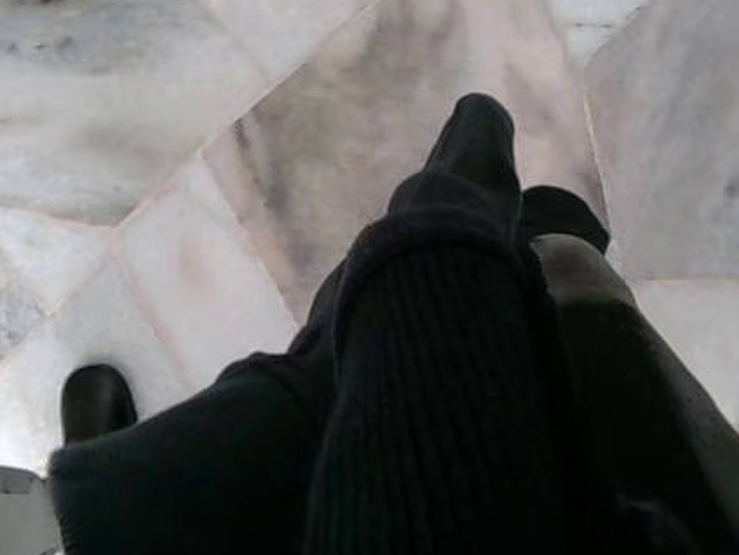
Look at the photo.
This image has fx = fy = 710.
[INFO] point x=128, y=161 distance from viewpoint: 70.1 centimetres
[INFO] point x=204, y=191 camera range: 69.2 centimetres
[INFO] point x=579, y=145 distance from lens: 65.9 centimetres
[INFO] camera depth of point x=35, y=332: 71.0 centimetres
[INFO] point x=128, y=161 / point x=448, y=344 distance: 69.6 centimetres
